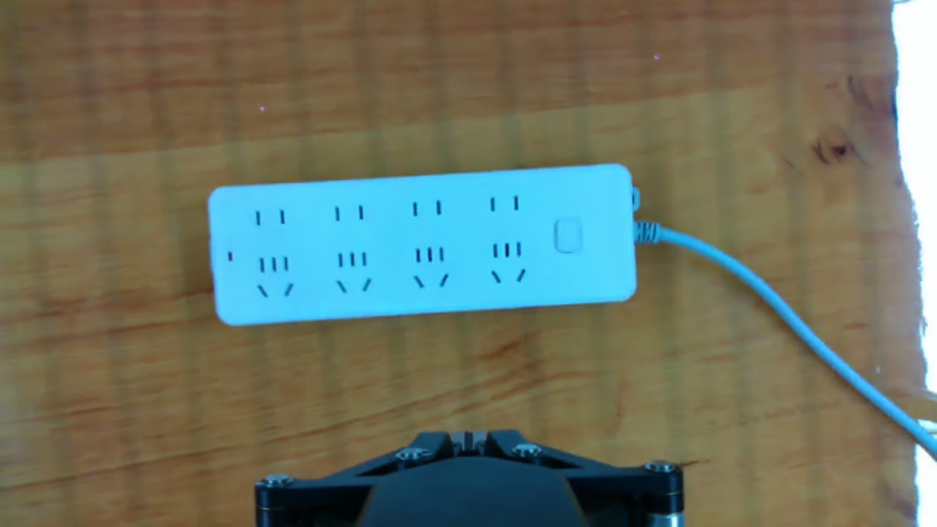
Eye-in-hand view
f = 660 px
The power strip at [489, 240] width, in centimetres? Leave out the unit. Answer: 7.4
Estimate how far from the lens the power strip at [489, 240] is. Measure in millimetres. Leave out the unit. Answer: 353
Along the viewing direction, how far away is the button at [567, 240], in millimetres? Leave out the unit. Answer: 353
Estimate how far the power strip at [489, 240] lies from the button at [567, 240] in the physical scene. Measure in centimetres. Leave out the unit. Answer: 4.2
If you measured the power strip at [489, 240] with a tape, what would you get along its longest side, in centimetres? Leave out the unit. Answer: 22.4
